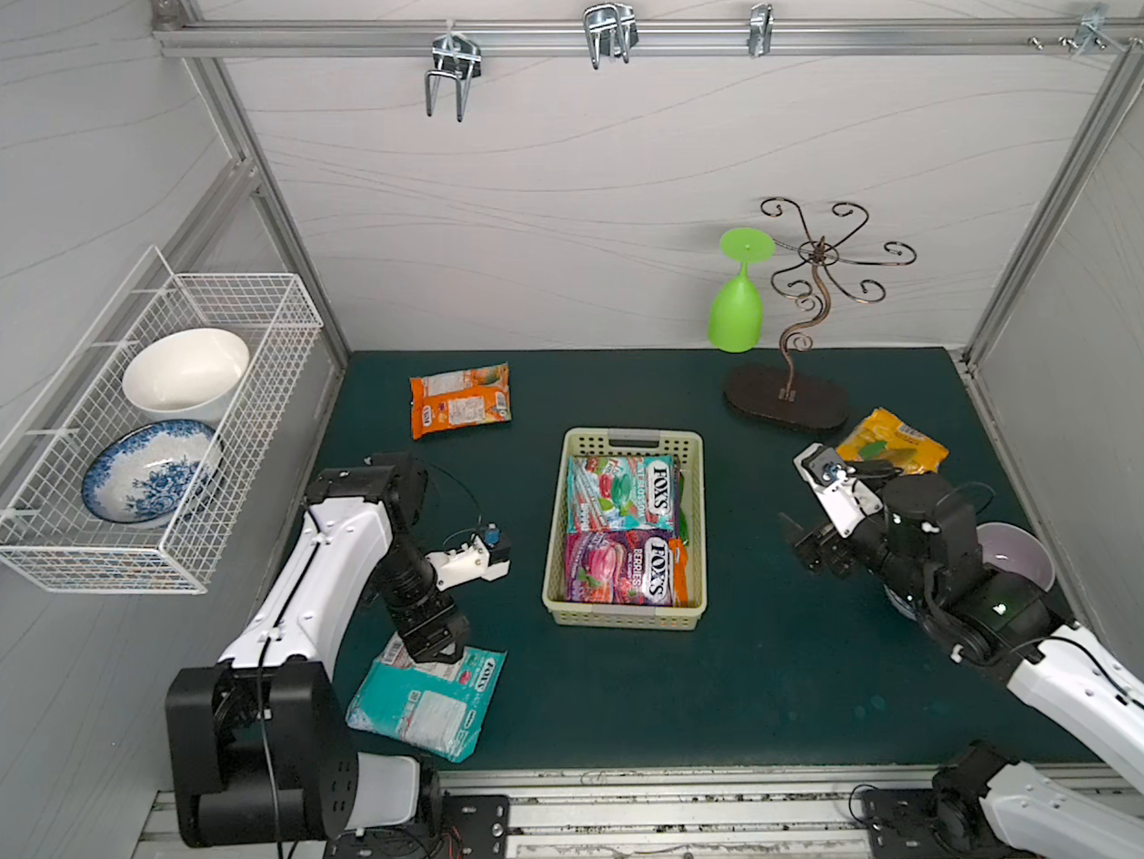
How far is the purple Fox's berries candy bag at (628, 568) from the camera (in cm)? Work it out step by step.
Real size ~ 10.8 cm
Edges: (628, 529), (628, 606)
Size in the image = 606 - 529 = 77 px
Focal length ~ 670 px
Distance = focal length * real size / size in the image = 670 * 10.8 / 77 = 94.0 cm
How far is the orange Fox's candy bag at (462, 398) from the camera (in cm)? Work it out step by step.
Real size ~ 17.4 cm
Edges: (411, 409), (512, 388)
Size in the image = sqrt((512 - 411)**2 + (409 - 388)**2) = 103 px
Distance = focal length * real size / size in the image = 670 * 17.4 / 103 = 113.2 cm
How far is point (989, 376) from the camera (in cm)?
127.3
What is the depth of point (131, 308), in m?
0.73
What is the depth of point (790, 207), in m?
0.99
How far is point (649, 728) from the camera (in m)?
0.84
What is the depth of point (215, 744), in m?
0.41
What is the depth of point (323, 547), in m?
0.53
